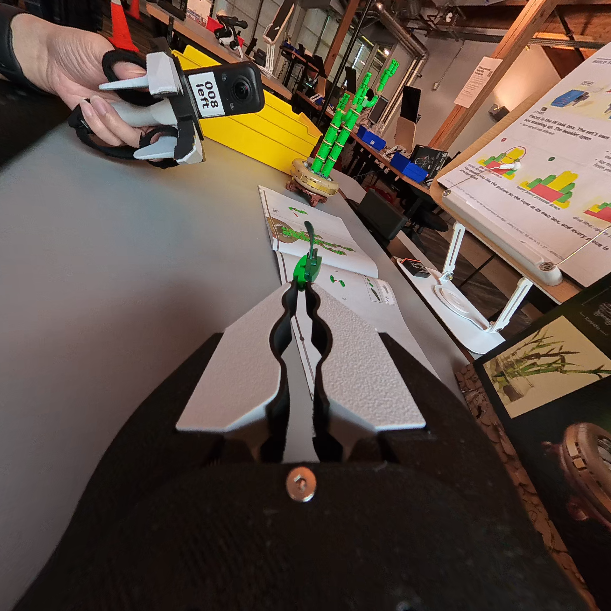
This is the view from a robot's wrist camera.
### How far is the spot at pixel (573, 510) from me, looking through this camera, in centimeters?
17.4

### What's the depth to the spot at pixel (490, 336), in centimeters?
44.2

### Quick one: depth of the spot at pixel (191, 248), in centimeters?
25.0

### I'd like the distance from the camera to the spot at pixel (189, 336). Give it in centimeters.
18.2

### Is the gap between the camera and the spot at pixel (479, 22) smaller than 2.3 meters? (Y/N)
N

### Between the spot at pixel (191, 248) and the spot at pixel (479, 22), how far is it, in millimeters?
7682

